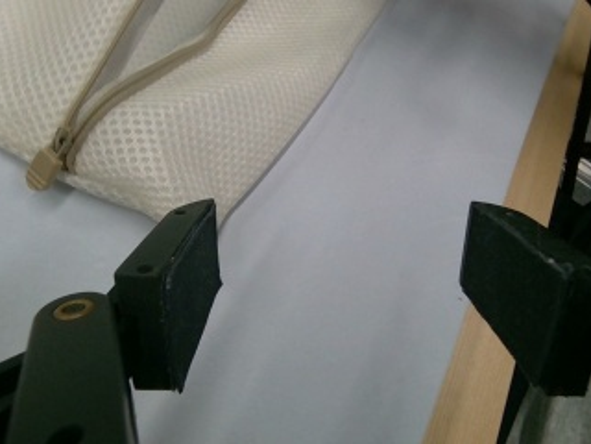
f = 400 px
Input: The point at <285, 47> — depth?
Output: ~21.2 centimeters
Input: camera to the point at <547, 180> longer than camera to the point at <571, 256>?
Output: yes
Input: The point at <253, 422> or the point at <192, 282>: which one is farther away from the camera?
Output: the point at <253, 422>
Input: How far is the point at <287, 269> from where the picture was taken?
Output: ~18.0 centimeters
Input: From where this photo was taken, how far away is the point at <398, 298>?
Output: ~19.1 centimeters
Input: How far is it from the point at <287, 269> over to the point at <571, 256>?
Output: ~12.1 centimeters
